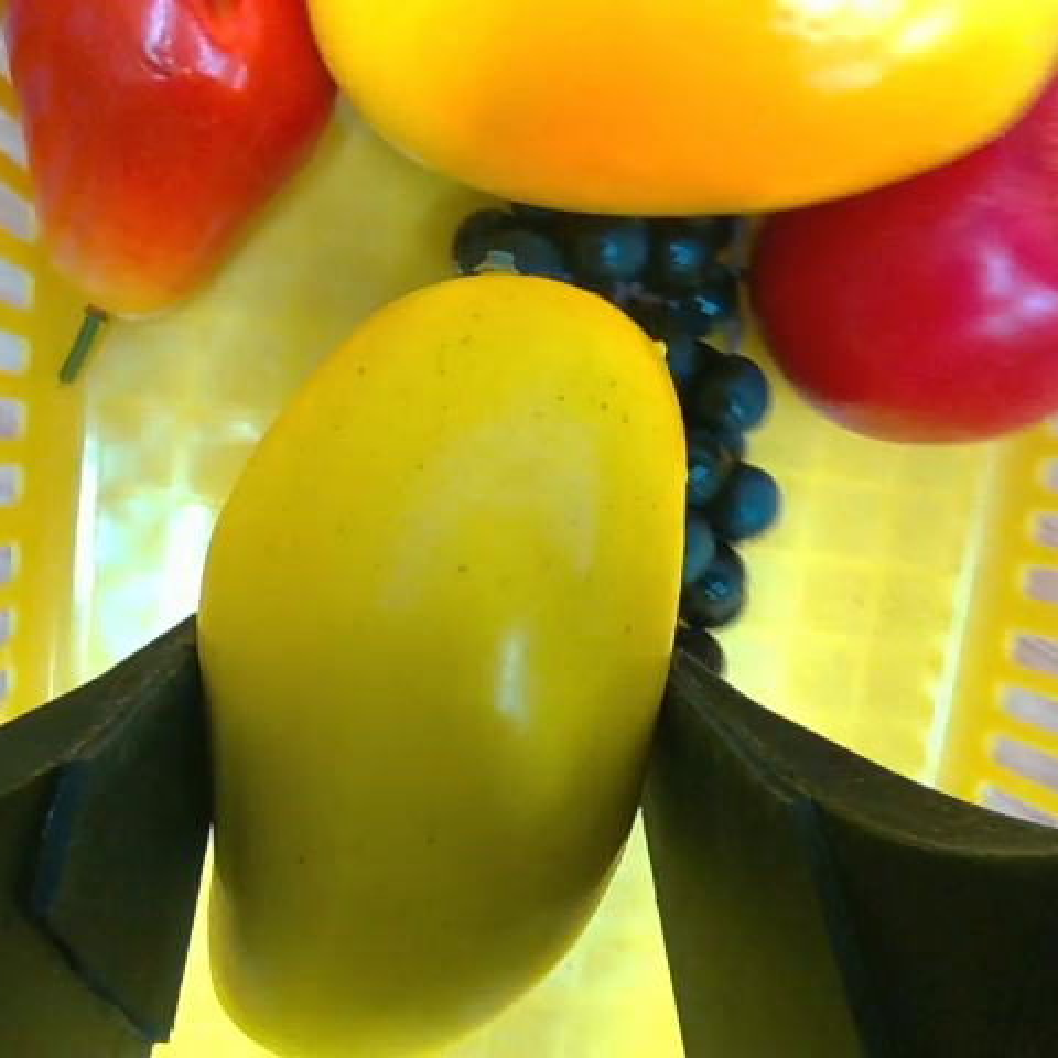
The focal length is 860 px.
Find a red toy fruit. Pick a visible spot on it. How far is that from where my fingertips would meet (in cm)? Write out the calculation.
Where the fingertips would meet: at (432, 644), depth ≈ 14.9 cm
Red toy fruit: at (170, 111), depth ≈ 15.5 cm
Ahead = object depth - fingertip depth = 15.5 - 14.9 = 0.6 cm
Right of the fingertips ≈ -4.8 cm
Down from the fingertips ≈ -9.6 cm
Distance = √(ahead² + right² + down²) = √(0.6² + (-4.8)² + (-9.6)²) = 10.7 cm
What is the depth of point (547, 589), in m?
0.098
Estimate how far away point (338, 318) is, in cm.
21.1
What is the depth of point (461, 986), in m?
0.110
